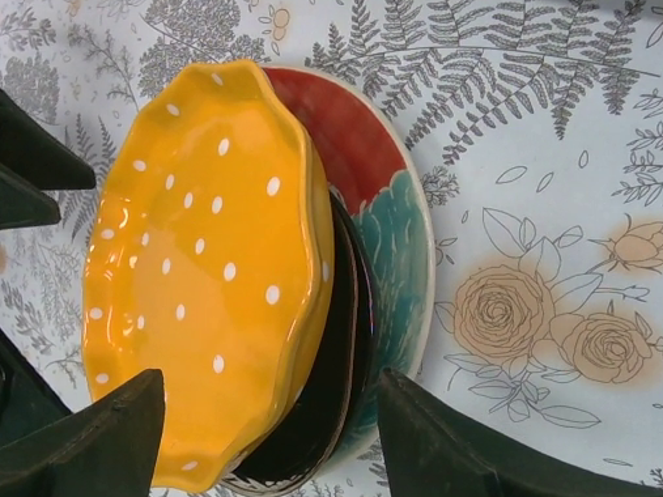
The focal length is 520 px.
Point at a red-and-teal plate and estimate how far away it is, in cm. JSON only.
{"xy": [379, 190], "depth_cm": 22.5}
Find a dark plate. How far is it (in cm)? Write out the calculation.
Location: (314, 432)
Edge pixels: (273, 496), (364, 254)
Size in the image = √((364 - 273)² + (496 - 254)²) = 259 px
Actual size ≈ 11.1 cm
Depth = focal length · actual size / size in the image = 520 · 11.1 / 259 = 22.3 cm
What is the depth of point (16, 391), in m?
0.492
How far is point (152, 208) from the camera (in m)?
0.285
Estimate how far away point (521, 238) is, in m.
0.210
